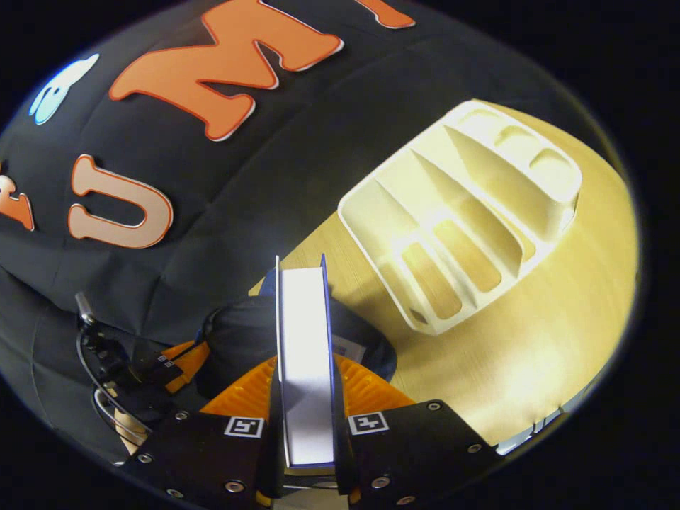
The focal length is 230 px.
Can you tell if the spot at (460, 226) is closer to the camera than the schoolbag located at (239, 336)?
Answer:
no
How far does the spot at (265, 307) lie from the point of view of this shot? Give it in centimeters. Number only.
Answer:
30.6
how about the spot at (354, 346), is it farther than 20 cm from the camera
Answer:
yes
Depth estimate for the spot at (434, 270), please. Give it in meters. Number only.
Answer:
0.393
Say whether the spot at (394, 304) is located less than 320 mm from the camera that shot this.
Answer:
no
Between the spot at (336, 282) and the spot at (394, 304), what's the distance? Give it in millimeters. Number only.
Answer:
171
